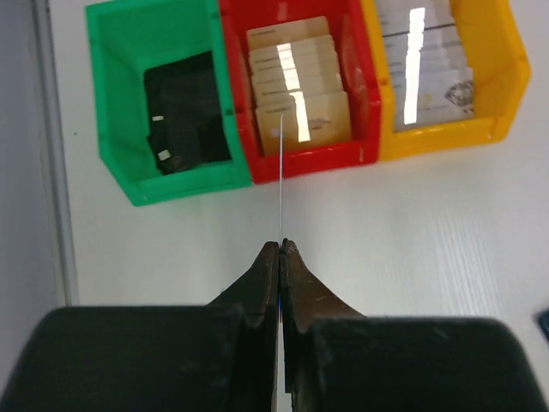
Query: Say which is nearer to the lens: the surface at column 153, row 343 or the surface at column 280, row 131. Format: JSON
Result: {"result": "surface at column 153, row 343"}
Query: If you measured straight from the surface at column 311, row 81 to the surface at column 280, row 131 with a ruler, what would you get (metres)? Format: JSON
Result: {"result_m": 0.059}
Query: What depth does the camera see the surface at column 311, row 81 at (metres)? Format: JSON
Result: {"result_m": 0.335}
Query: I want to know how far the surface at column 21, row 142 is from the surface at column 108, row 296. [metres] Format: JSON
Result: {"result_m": 0.212}
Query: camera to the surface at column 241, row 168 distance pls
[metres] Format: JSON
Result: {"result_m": 0.310}
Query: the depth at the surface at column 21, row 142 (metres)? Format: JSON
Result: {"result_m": 0.389}
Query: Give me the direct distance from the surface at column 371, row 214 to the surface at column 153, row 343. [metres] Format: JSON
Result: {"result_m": 0.328}
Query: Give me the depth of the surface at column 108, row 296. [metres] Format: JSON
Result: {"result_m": 0.354}
